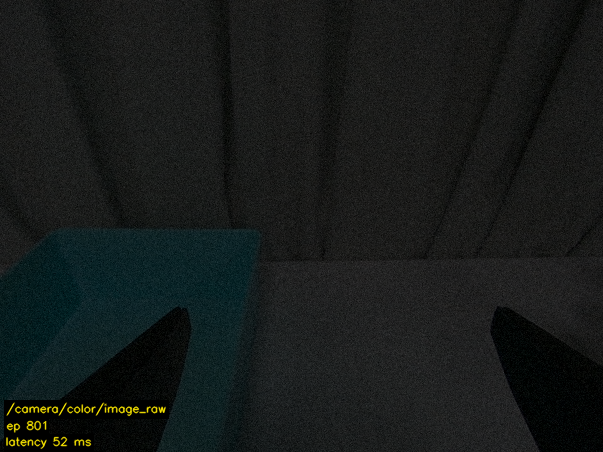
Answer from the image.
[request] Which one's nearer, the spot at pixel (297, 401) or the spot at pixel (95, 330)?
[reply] the spot at pixel (297, 401)
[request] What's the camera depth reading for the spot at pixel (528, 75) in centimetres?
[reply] 39.4 cm
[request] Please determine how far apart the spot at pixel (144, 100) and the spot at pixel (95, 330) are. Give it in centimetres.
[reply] 26.1 cm
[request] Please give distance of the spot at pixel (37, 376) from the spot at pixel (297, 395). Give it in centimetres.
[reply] 26.2 cm
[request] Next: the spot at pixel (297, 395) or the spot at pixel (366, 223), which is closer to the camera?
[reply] the spot at pixel (297, 395)
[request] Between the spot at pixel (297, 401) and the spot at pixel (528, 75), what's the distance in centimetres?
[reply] 40.9 cm
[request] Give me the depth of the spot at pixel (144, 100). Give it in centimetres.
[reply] 38.9 cm
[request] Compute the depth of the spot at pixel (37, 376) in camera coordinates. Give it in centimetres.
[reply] 37.3 cm
